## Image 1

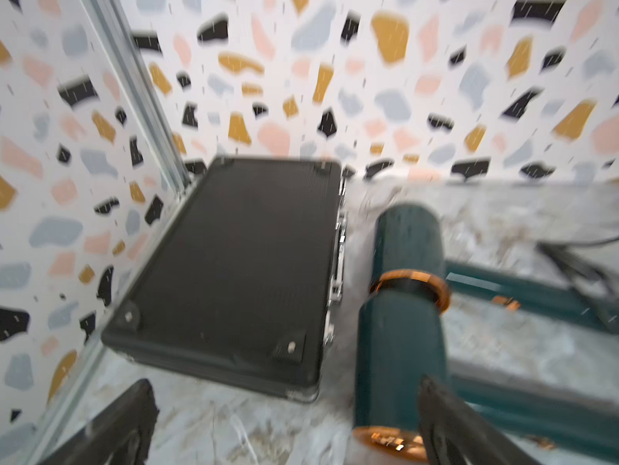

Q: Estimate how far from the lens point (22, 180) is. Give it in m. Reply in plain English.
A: It's roughly 0.248 m from the lens.
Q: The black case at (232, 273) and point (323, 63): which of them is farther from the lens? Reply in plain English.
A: I think point (323, 63).
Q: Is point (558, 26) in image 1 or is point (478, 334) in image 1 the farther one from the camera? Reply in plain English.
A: I think point (558, 26) in image 1.
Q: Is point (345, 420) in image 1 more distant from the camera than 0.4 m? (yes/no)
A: No.
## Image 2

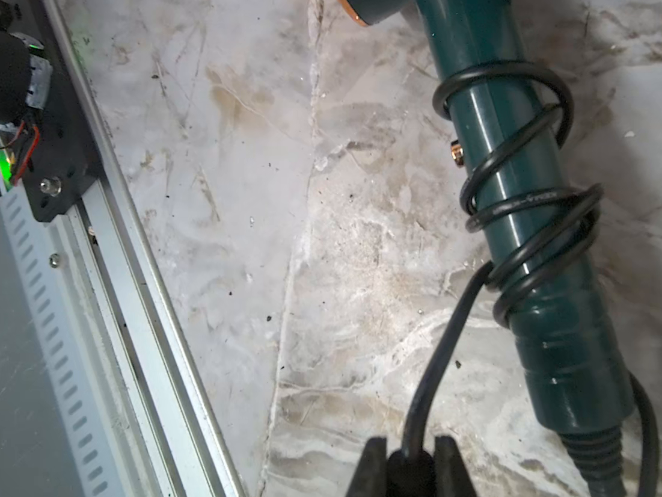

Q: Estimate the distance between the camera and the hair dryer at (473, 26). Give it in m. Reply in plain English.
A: Roughly 0.129 m from the viewpoint.
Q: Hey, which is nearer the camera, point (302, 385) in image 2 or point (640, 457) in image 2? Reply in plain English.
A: Point (640, 457) in image 2 is nearer the lens.
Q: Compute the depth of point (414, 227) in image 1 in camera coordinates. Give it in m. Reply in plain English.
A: About 0.292 m.
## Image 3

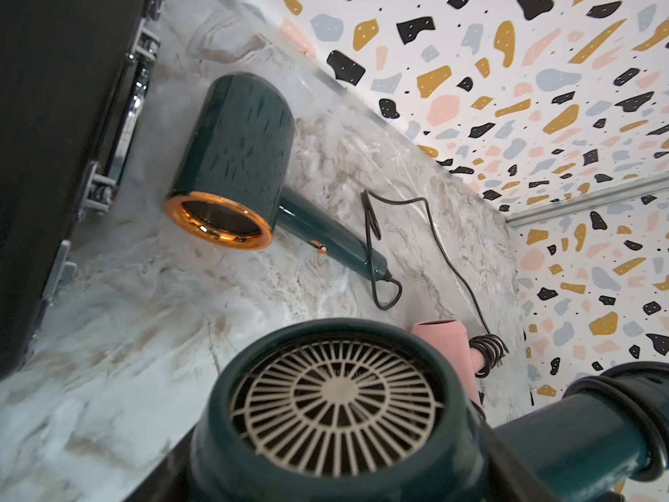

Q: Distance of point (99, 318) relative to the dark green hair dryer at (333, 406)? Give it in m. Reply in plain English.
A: It comes to 0.188 m.
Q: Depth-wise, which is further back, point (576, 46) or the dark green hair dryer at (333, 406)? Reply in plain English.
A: Point (576, 46) is farther.
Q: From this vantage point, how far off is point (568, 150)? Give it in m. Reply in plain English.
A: It's roughly 0.553 m from the lens.
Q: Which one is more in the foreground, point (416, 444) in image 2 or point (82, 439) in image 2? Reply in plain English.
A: Point (416, 444) in image 2, I think.
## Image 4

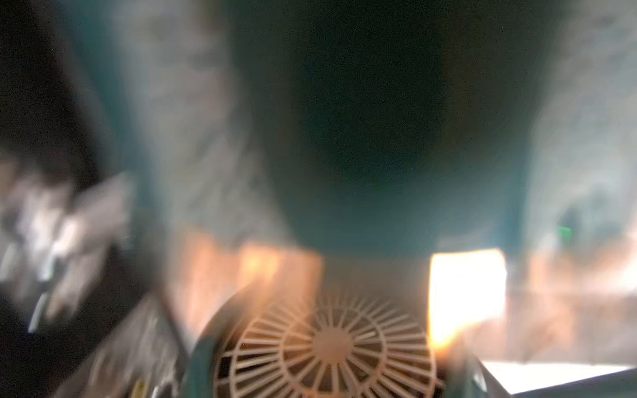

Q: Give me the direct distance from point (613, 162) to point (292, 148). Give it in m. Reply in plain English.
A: Roughly 0.111 m.
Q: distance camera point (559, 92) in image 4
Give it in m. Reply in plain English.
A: I'd say 0.080 m.
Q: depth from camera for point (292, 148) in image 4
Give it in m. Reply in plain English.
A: The depth is 0.088 m.
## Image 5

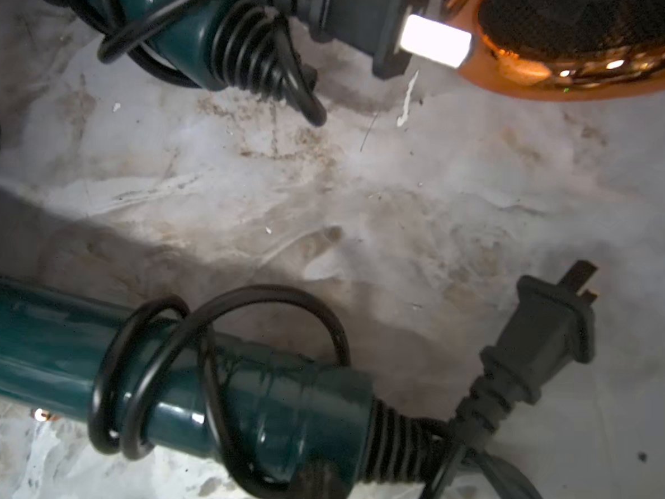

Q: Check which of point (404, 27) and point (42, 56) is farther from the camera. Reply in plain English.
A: Point (42, 56), it's more distant.
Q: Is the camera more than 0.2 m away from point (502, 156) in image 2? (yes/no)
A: No.
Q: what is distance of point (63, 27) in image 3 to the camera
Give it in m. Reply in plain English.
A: 0.152 m or so.
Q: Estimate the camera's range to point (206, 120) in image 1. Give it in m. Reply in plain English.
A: It's about 0.432 m away.
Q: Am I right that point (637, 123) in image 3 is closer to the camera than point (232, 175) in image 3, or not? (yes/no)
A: No.
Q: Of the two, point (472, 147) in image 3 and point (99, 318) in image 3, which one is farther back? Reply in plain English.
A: Point (472, 147) in image 3, I'd say.
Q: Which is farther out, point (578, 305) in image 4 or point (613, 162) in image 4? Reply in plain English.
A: Point (578, 305) in image 4.
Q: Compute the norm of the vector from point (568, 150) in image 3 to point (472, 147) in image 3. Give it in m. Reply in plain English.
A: Somewhere around 0.188 m.
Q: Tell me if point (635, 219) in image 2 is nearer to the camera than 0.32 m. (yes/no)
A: Yes.
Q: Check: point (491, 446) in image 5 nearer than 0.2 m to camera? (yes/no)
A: Yes.
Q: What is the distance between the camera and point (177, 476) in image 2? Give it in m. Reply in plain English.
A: About 0.286 m.
